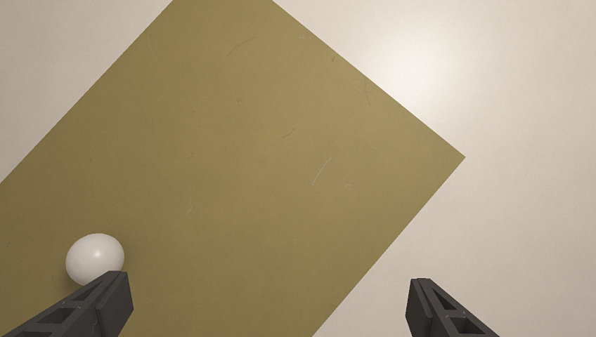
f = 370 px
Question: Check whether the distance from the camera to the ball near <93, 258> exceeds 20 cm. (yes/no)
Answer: yes

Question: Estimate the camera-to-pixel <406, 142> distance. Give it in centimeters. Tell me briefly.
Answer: 30.5 cm or so.

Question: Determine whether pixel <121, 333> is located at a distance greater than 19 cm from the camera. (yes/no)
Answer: yes

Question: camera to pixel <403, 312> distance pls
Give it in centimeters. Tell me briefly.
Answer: About 29.0 cm from the camera.

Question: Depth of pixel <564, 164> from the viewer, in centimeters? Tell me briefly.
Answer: 29.6 cm, roughly.

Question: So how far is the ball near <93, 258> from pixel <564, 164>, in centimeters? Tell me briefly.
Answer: Roughly 36.8 cm in a straight line.

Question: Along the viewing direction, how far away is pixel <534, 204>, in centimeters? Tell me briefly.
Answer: 29.4 cm from the camera.

